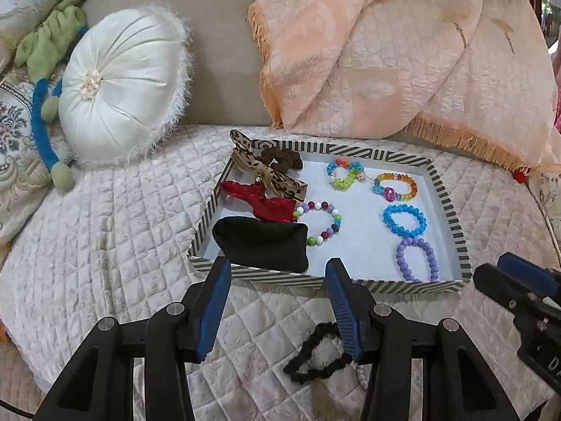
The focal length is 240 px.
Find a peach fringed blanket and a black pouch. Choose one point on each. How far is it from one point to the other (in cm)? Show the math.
Peach fringed blanket: at (398, 48), depth: about 33.0 cm
Black pouch: at (261, 240), depth: about 24.9 cm
Offset in the image plane: about 40.1 cm
Depth offset = 33.0 - 24.9 = 8.1 cm
Total distance = sqrt(offset in the image plane^2 + depth offset^2) = sqrt(40.1^2 + 8.1^2) = 40.9 cm
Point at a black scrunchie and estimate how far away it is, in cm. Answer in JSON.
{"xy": [295, 372], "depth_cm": 18.9}
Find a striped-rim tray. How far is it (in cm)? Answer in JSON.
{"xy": [446, 202], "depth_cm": 29.2}
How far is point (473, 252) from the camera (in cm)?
26.3
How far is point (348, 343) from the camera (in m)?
0.074
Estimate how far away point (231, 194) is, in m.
0.317
